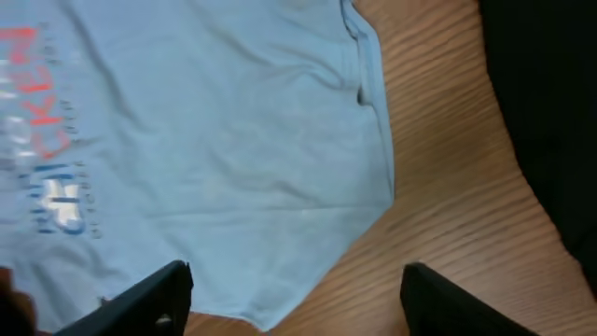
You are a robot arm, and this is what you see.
The along-axis distance from the fingertips to the black garment seen at (539, 32) works out to 19.7 cm.
To center the black garment seen at (539, 32) on the tool axis, the gripper moves 19.7 cm to the right and 7.0 cm up.
The lateral offset of the T-shirt seen at (196, 136) from the gripper fingertips is 12.0 cm to the left.
The T-shirt seen at (196, 136) lies ahead of the gripper tips, along the gripper axis, by 27.0 cm.
